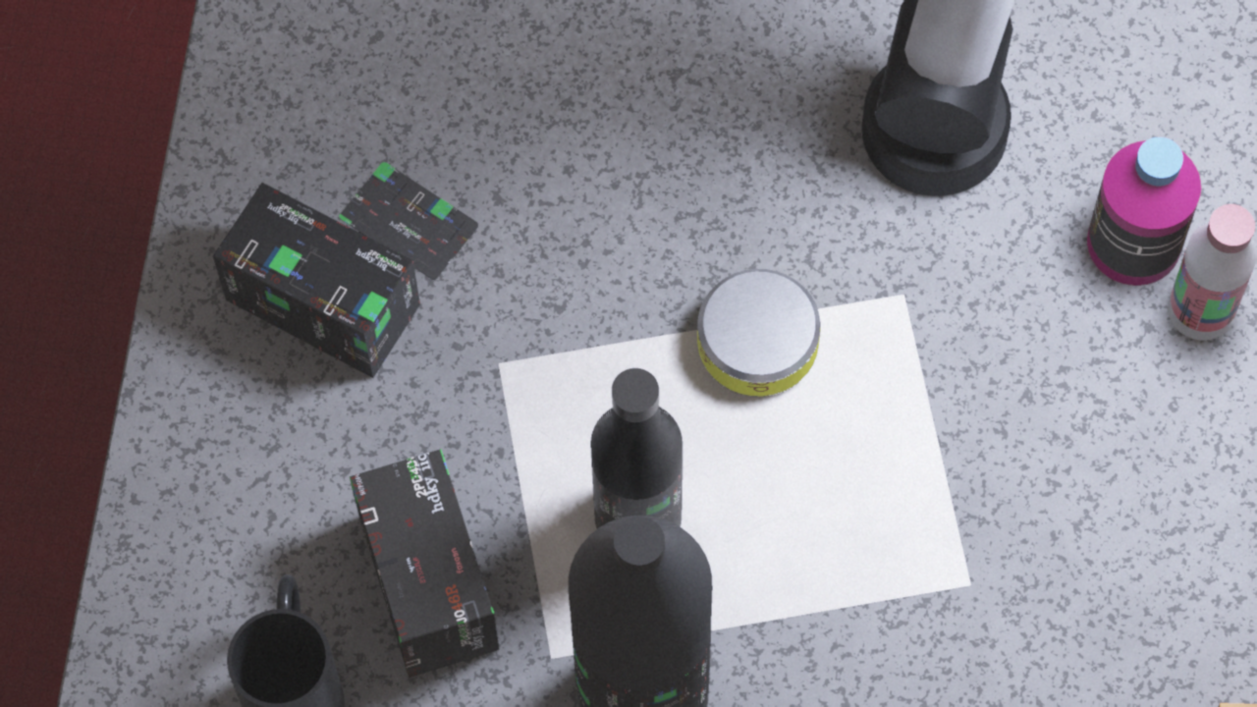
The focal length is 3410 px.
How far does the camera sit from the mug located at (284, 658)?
The depth is 2.28 metres.
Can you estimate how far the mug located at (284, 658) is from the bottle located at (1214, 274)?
~0.67 metres
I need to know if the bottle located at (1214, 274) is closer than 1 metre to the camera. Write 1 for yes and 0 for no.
0
